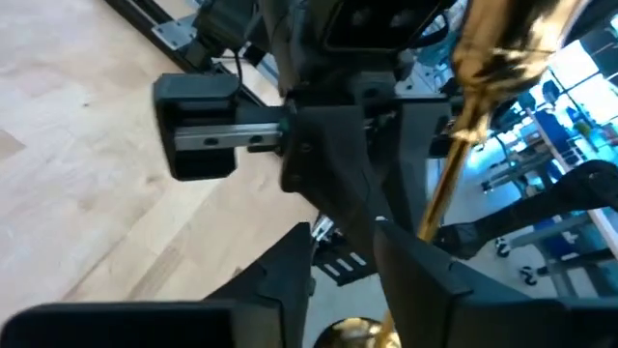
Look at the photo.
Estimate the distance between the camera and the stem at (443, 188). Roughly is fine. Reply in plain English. Roughly 10 cm.
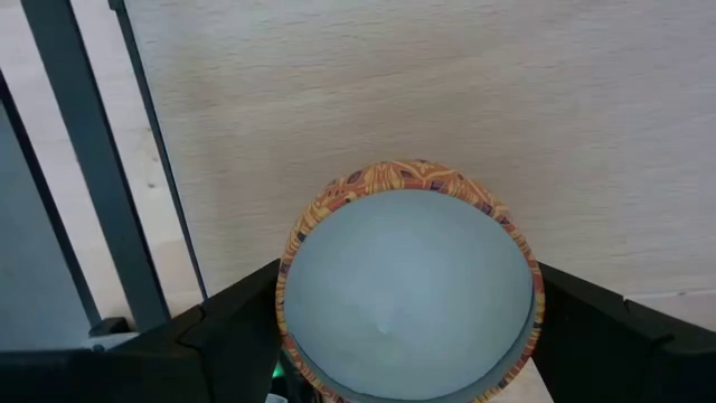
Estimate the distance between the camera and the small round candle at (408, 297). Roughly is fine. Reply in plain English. Roughly 8 cm.
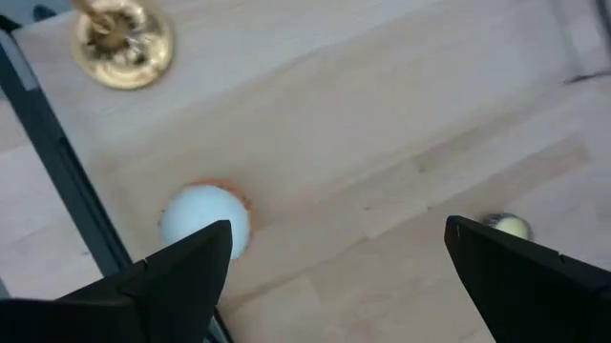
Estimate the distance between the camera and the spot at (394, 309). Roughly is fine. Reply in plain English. Roughly 41 cm.
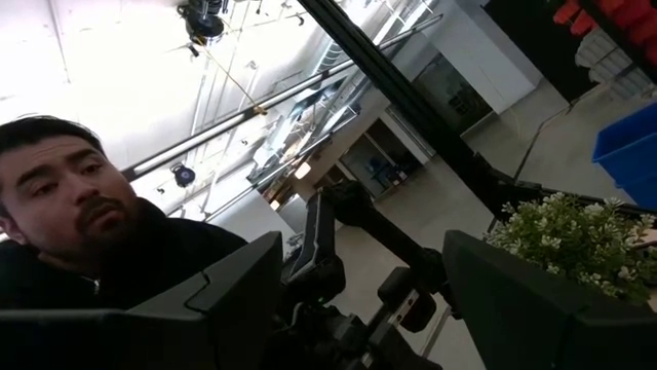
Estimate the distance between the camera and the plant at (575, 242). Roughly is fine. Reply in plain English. Roughly 37 cm.
